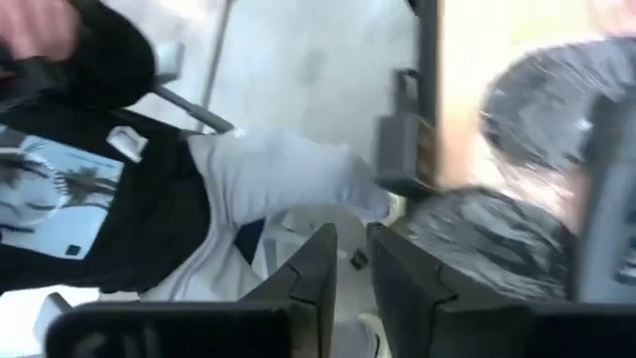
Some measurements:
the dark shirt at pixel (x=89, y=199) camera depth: 400 mm.
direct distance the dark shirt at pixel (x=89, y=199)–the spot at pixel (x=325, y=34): 1103 mm.
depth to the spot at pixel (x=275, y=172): 596 mm.
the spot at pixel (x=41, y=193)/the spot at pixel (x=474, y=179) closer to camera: The spot at pixel (x=474, y=179).
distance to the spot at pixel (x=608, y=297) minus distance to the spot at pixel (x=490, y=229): -41 mm.
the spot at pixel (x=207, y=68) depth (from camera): 1774 mm.
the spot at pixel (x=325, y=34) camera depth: 1272 mm.
